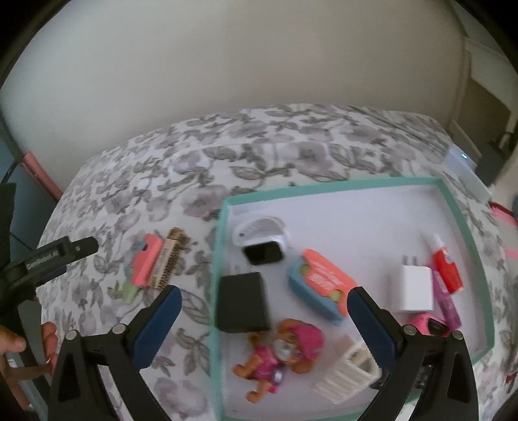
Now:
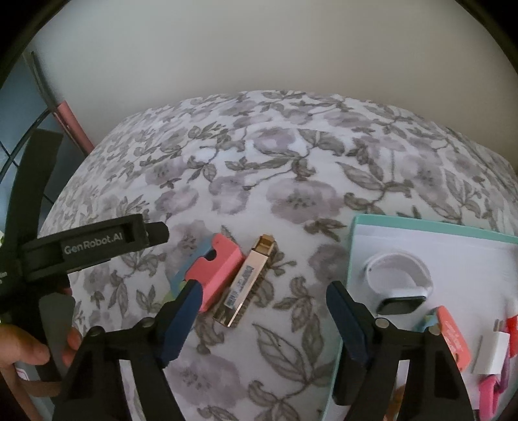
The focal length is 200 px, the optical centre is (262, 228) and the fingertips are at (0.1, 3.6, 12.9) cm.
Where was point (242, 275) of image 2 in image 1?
[162, 255]
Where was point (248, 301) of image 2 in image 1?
[169, 272]
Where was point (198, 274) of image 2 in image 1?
[138, 261]
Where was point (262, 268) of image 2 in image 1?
[173, 248]
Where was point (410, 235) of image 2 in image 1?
[274, 203]
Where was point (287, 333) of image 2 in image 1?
[194, 290]
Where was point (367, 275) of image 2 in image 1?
[235, 237]
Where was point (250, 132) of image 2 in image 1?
[173, 159]
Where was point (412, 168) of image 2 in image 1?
[293, 152]
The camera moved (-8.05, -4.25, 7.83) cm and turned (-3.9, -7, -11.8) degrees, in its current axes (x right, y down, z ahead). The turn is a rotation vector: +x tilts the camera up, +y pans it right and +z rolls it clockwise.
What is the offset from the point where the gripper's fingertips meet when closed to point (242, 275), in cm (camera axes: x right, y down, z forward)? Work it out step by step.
Same point in image 1: (162, 255)
Lens distortion: too large to triangulate
Estimated depth ≈ 15.2 cm
Right of the camera = (x − centre x) × depth ÷ focal length = (242 − 262) × 15.2 ÷ 200 = -1.5 cm
Down from the camera = (y − centre y) × depth ÷ focal length = (275 − 228) × 15.2 ÷ 200 = 3.6 cm
Offset = (right, down, depth) − fingertips = (-1.5, 3.6, 15.2) − (0.1, 3.6, 12.9) = (-1.6, 0.0, 2.3) cm
Would the fingertips close on that exact spot? no
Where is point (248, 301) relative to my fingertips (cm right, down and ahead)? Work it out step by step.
Same point in image 1: (169, 272)
Lens distortion: small
Without the rotation = (169, 272) rotated by (3.9, 7, 11.8) degrees = (193, 240)
Shift in y = 240 − 301 = -61 px
Pixels from centre = 240 − 228 = 12 px
Depth = (focal length × move down − pixels from centre × move ahead) ÷ shift = (200 × (-4.25) − 12 × 7.83) ÷ (-61) = (-850 − 93.96) ÷ (-61) = -943.96 ÷ (-61) = 15.5 cm
Right of the camera ≈ -1.2 cm
Down from the camera ≈ 6.0 cm
Offset = (right, down, depth) − fingertips = (-1.2, 6.0, 15.5) − (0.1, 3.6, 12.9) = (-1.3, 2.4, 2.6) cm
Would the fingertips close on that exact spot? no
